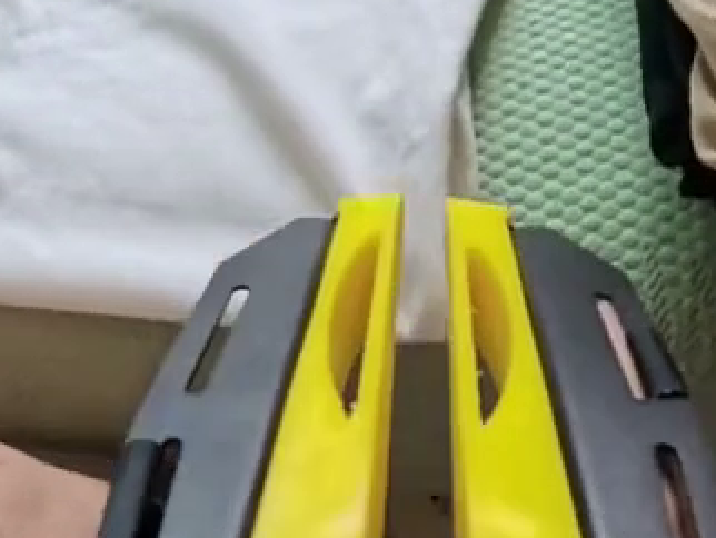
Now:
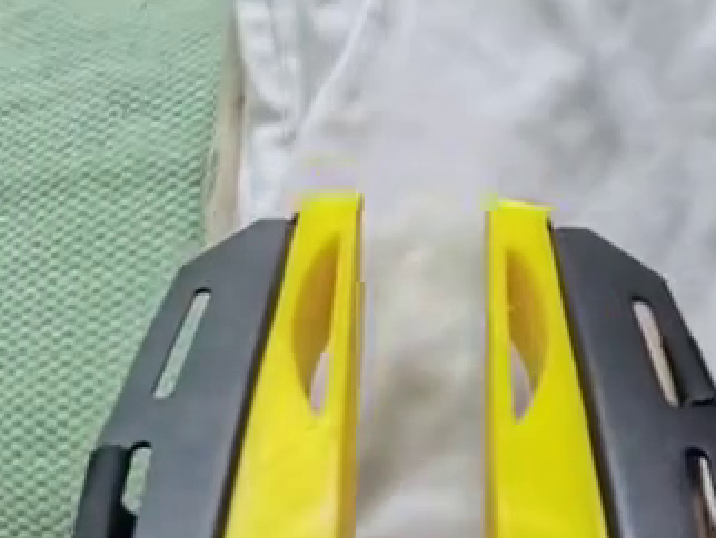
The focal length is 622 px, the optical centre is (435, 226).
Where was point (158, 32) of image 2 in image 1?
out of view
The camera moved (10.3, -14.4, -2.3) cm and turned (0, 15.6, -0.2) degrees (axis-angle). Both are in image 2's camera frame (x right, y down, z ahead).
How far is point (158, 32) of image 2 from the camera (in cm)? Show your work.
Same point in image 1: out of view, so can't triangulate
Depth: about 34.8 cm
